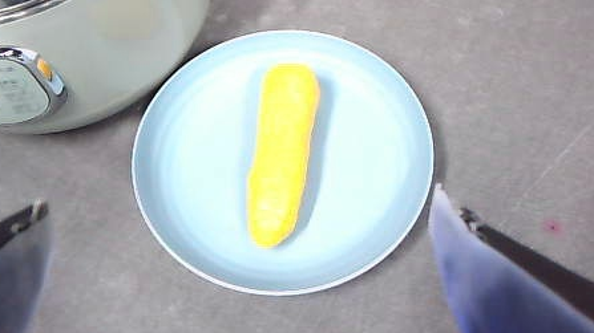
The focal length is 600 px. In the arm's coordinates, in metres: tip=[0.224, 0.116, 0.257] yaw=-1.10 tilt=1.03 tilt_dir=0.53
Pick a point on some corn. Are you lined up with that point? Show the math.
Corn: pixel (282, 150)
Where the gripper would land, going straight down: below the picture
Error right in the picture ≈ 0.005 m
Error up in the picture ≈ 0.148 m
Picture right, in the arm's axes = (cos(yaw), sin(yaw)) = (cos(-1.10), sin(-1.10)) = (0.454, -0.891)
Picture up, in the arm's axes = (-sin(yaw), cos(yaw)) = (0.891, 0.454)
Move = error right × picture right + error up × picture up = 0.005 × (0.454, -0.891) + 0.148 × (0.891, 0.454) = (0.134, 0.063) m
New position = tip + move = (0.224, 0.116) + (0.134, 0.063) = (0.358, 0.179) m
Length of the move = √(0.134² + 0.063²) = 0.148 m
Lined up (within 0.02 m)? 0.148 ≥ 0.02, so no
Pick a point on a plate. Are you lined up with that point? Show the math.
Plate: pixel (368, 130)
Where the gripper would land, going straight down: below the picture
Error right in the picture ≈ 0.064 m
Error up in the picture ≈ 0.177 m
Picture right, in the arm's axes = (cos(yaw), sin(yaw)) = (cos(-1.10), sin(-1.10)) = (0.454, -0.891)
Picture up, in the arm's axes = (-sin(yaw), cos(yaw)) = (0.891, 0.454)
Move = error right × picture right + error up × picture up = 0.064 × (0.454, -0.891) + 0.177 × (0.891, 0.454) = (0.187, 0.023) m
New position = tip + move = (0.224, 0.116) + (0.187, 0.023) = (0.411, 0.139) m
Length of the move = √(0.187² + 0.023²) = 0.188 m
Lined up (within 0.02 m)? 0.188 ≥ 0.02, so no
